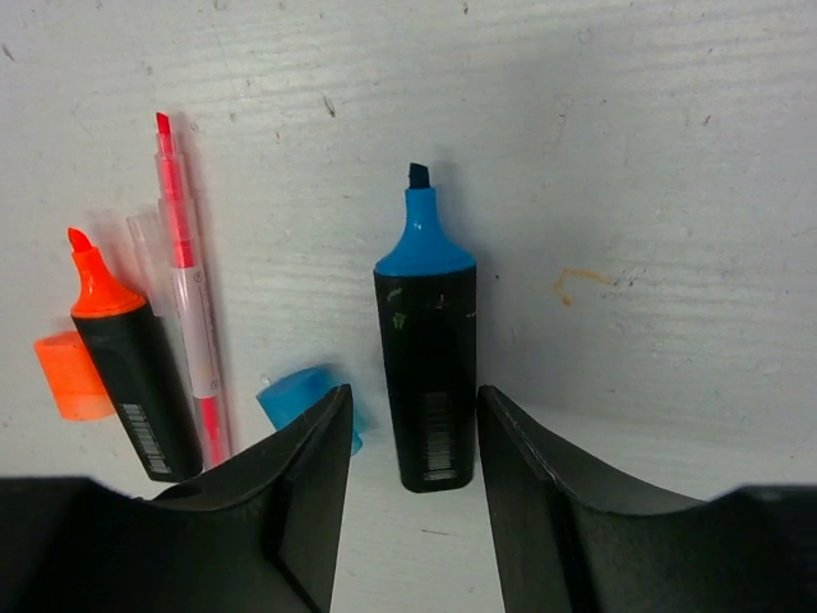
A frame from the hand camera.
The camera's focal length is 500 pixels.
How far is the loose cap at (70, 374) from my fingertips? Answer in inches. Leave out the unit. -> 5
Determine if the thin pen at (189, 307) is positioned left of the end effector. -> yes
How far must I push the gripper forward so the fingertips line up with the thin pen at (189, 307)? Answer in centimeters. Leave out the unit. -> 2
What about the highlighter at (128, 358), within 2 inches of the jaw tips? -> no
